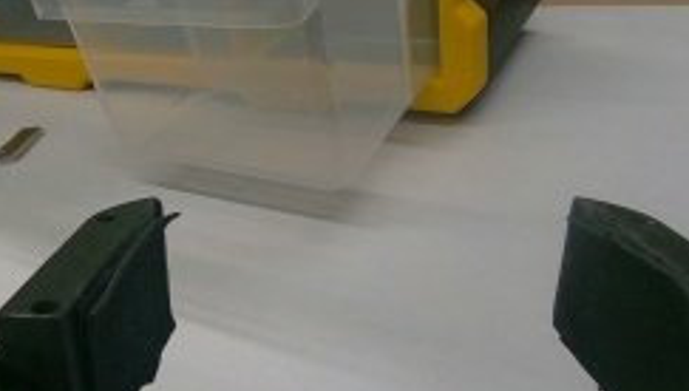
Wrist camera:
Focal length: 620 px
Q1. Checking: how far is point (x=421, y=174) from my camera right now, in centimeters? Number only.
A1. 27.4

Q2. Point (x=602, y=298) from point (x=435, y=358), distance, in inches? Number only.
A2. 3.9

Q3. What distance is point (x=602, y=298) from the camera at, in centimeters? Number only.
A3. 9.2

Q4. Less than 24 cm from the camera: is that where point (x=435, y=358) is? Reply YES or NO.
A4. YES

